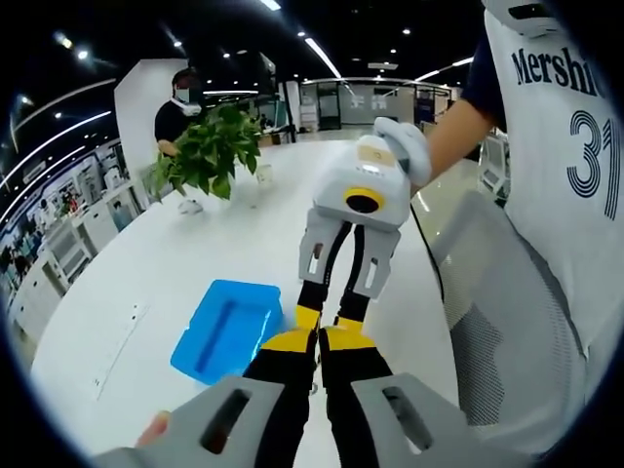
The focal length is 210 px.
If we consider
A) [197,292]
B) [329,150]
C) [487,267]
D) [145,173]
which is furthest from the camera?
[145,173]

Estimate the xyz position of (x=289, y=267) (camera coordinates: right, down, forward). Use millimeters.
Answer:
(-53, 63, 399)

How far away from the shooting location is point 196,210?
2.181 feet

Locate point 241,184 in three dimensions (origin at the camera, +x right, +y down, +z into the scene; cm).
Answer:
(-33.0, -22.4, 85.1)

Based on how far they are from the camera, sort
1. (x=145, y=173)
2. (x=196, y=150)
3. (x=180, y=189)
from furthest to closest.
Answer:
(x=145, y=173) → (x=180, y=189) → (x=196, y=150)

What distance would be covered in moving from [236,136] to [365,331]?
572 millimetres

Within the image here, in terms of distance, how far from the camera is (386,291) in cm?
32.6

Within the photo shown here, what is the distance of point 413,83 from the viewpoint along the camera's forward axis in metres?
4.403

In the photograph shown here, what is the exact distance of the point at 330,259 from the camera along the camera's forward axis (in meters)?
0.177

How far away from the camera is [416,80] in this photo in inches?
169.74

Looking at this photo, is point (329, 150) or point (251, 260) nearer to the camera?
point (251, 260)

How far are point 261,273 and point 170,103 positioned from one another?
1.466 metres

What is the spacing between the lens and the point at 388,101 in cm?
502.9

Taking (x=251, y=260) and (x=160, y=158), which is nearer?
(x=251, y=260)

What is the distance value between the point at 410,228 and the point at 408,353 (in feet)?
1.036

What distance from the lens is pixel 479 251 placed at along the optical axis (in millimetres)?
267

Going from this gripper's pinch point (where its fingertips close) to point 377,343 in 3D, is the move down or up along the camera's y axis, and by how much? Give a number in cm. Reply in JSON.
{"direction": "down", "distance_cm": 9.3}

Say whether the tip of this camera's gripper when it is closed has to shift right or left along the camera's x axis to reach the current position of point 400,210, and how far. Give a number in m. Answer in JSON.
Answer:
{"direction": "right", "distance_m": 0.056}

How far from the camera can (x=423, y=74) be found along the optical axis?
393.5cm

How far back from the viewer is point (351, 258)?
403mm

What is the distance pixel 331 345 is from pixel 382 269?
95mm

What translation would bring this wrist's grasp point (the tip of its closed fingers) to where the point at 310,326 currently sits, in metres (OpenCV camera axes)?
(-0.008, 0.015, 0.040)

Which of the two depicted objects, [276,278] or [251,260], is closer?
[276,278]

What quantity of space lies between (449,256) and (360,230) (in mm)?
275

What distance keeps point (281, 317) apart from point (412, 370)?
210mm

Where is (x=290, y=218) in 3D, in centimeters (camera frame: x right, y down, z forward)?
(-7.0, -4.5, 55.5)

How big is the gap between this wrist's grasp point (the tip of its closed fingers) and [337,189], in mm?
91
